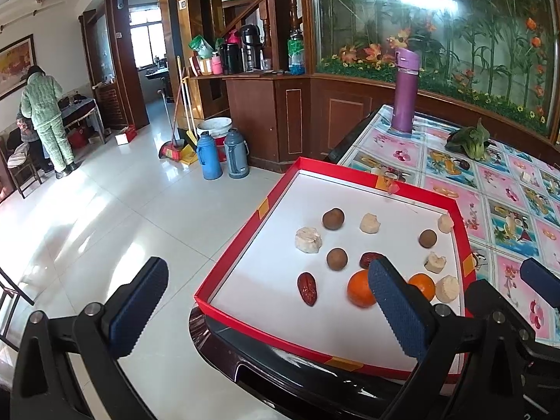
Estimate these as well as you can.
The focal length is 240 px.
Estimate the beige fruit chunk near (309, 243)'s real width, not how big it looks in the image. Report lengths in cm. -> 2.8 cm
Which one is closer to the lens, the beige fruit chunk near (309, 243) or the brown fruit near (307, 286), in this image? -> the brown fruit
